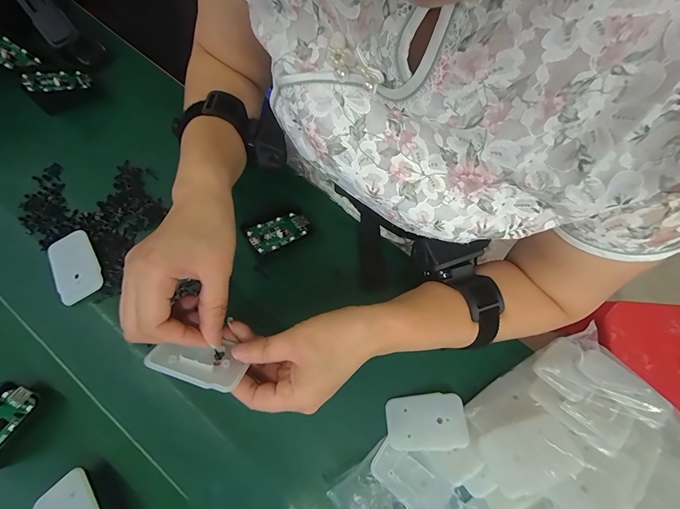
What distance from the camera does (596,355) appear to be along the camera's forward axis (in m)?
0.302

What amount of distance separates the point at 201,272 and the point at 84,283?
0.171 meters

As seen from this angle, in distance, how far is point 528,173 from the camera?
0.187m

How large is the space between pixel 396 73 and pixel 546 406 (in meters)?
0.288

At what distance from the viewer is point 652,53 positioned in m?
0.137

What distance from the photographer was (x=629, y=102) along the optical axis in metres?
0.148

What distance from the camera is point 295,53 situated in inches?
8.75

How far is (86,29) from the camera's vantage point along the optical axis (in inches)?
15.67

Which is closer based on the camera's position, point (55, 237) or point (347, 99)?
point (347, 99)

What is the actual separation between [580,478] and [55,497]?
0.399 m

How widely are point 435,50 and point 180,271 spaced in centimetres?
20.0

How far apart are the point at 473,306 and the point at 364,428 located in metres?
0.151

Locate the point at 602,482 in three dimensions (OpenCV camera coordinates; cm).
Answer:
(19.9, 17.3, 24.2)

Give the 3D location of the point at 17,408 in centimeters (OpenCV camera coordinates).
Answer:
(-27.1, 12.9, 26.7)

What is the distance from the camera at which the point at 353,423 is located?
29.9 centimetres

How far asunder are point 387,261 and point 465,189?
0.476 feet

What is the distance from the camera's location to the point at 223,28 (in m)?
0.295

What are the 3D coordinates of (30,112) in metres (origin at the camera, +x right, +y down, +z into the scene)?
(-0.377, -0.172, 0.387)

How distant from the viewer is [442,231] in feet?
0.766

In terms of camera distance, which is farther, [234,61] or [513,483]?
[234,61]

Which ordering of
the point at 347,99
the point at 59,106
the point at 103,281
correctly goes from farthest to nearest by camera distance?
1. the point at 59,106
2. the point at 103,281
3. the point at 347,99

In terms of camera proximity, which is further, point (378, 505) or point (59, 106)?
point (59, 106)

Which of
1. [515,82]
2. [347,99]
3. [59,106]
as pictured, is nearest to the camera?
[515,82]
